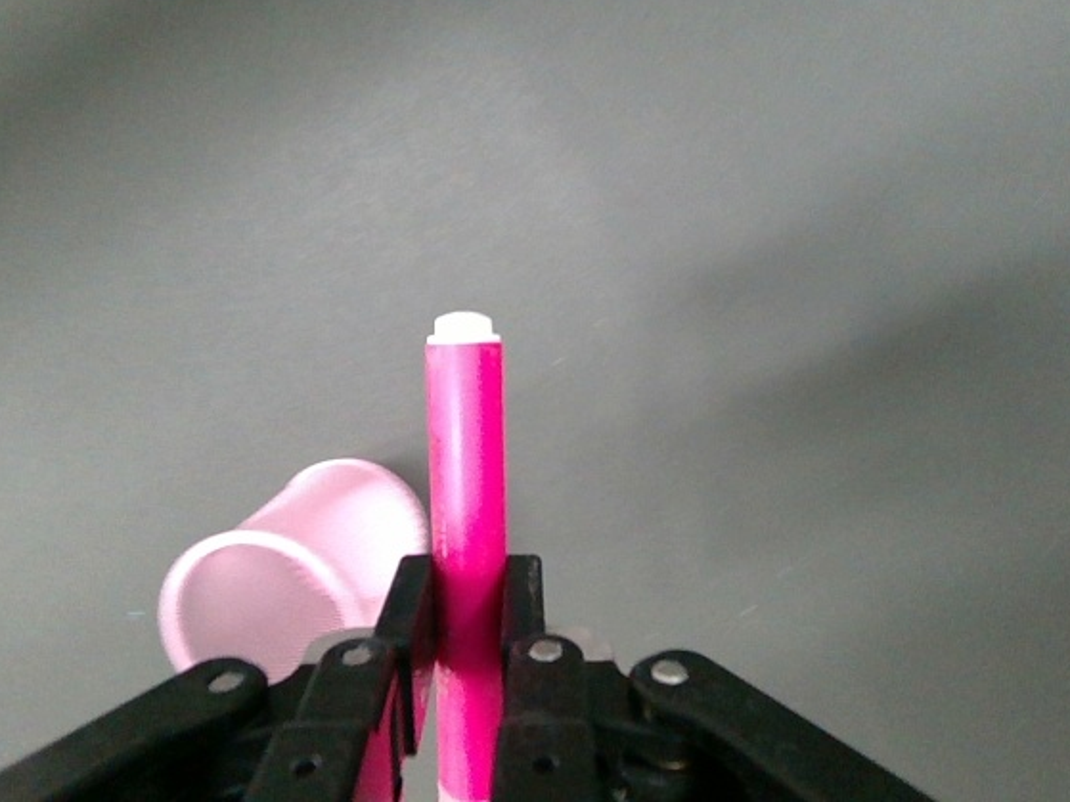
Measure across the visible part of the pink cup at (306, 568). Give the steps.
Real span: about 13.1 cm
Edge pixels: (173, 661), (414, 495)
Span in pixels = sqrt((414 - 173)^2 + (661 - 495)^2) = 293 px
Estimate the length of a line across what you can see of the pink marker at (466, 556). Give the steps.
Real span: about 1.4 cm
Edge pixels: (433, 557), (504, 556)
Span in pixels = sqrt((504 - 433)^2 + (557 - 556)^2) = 71 px
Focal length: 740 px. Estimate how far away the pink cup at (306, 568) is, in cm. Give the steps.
Distance from the camera = focal length * real span / span in pixels = 740 * 13.1 / 293 = 33.1 cm
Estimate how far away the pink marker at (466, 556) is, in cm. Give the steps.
Distance from the camera = focal length * real span / span in pixels = 740 * 1.4 / 71 = 14.6 cm
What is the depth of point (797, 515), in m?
0.355
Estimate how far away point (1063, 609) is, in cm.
34.2
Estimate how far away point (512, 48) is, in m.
0.332
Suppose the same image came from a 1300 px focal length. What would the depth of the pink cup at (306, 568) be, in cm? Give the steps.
Distance from the camera = focal length * real span / span in pixels = 1300 * 13.1 / 293 = 58.1 cm
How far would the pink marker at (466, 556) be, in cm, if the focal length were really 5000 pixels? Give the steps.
Distance from the camera = focal length * real span / span in pixels = 5000 * 1.4 / 71 = 98.6 cm
